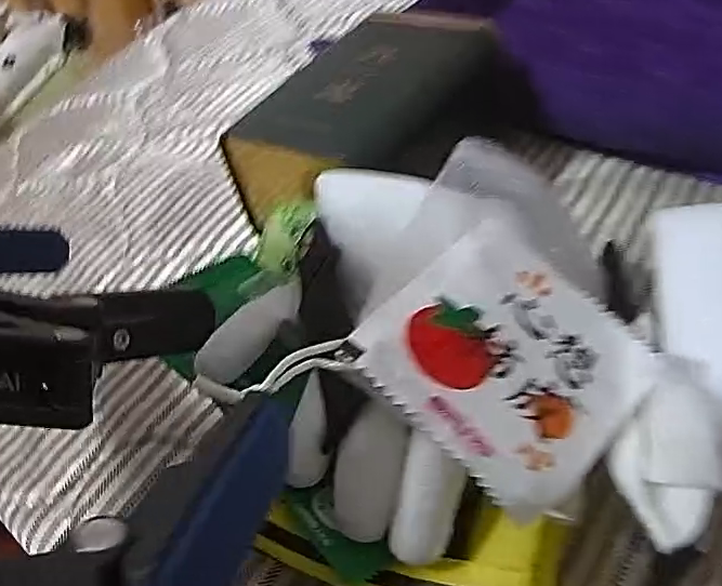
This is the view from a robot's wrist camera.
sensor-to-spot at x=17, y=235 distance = 24.1 cm
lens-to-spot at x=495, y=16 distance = 41.4 cm
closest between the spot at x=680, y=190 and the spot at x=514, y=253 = the spot at x=514, y=253
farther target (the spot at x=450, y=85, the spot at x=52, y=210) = the spot at x=52, y=210
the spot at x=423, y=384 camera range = 15.2 cm
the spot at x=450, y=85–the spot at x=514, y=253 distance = 11.8 cm
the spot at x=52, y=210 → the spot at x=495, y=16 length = 31.5 cm
